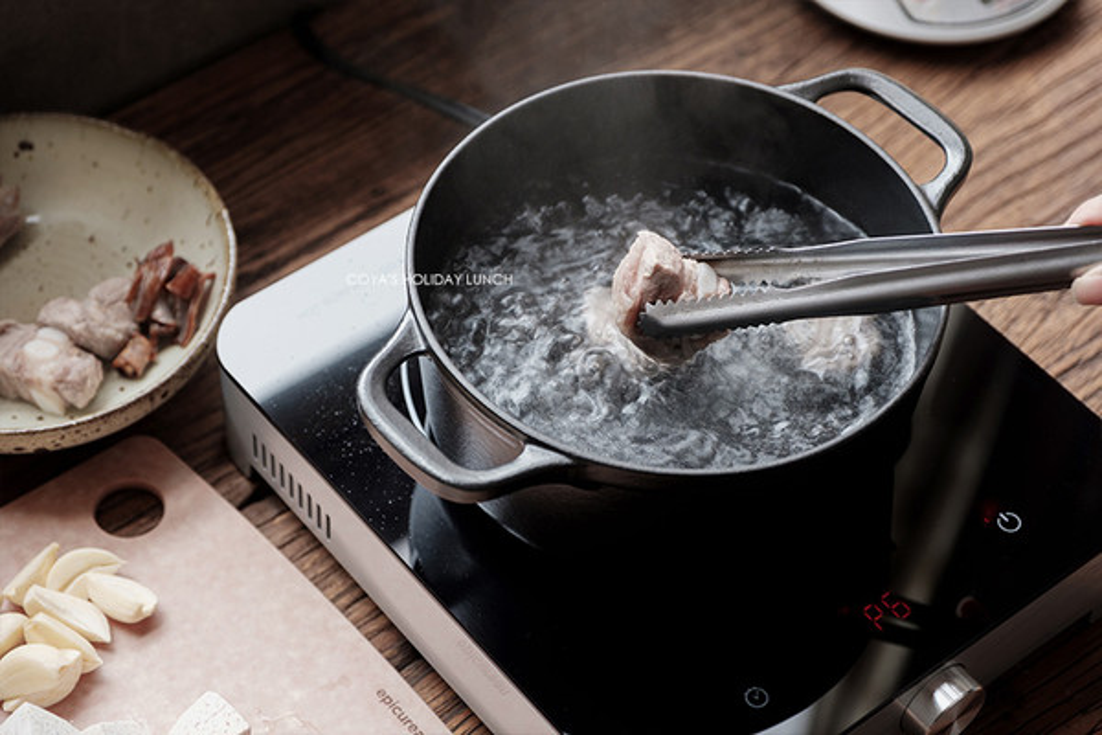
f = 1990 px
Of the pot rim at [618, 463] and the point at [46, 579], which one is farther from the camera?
the point at [46, 579]
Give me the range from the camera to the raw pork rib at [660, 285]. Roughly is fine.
around 765 millimeters
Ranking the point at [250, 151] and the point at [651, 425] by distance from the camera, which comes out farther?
the point at [250, 151]
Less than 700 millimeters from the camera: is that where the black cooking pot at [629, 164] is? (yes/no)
no
